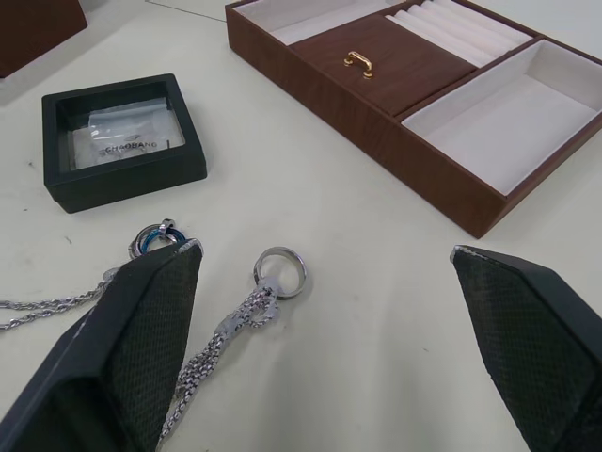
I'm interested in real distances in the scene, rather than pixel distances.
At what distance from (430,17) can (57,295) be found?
0.275 metres

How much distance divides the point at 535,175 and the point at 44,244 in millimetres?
224

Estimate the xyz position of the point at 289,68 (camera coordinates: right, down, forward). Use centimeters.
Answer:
(-0.6, -9.6, 22.1)

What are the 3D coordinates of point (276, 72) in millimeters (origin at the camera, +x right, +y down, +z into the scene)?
(-15, -98, 232)

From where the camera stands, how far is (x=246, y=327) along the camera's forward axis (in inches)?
5.50

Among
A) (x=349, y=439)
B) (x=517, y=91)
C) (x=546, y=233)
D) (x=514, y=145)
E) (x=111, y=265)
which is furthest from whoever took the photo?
(x=517, y=91)

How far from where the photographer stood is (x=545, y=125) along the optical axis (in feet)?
0.748

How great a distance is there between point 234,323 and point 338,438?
0.053 metres

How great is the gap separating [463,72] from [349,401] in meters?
0.190

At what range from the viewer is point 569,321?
0.063 metres

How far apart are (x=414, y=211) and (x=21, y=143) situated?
0.208m

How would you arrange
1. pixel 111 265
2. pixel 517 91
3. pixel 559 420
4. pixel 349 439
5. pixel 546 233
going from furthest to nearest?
1. pixel 517 91
2. pixel 546 233
3. pixel 111 265
4. pixel 349 439
5. pixel 559 420

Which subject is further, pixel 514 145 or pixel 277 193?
pixel 514 145

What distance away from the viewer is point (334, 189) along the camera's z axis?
0.610 ft

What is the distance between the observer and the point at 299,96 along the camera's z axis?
0.741 feet

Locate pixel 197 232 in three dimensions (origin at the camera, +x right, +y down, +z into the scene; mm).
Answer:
(-46, 2, 164)

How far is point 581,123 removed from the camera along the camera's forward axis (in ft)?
0.758

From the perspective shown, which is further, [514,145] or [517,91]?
[517,91]

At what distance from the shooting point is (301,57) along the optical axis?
0.685 feet

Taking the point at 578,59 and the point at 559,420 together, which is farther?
the point at 578,59

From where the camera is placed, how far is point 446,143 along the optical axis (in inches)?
8.28

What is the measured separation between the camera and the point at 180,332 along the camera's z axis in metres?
0.085

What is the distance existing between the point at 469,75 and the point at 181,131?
0.167 meters
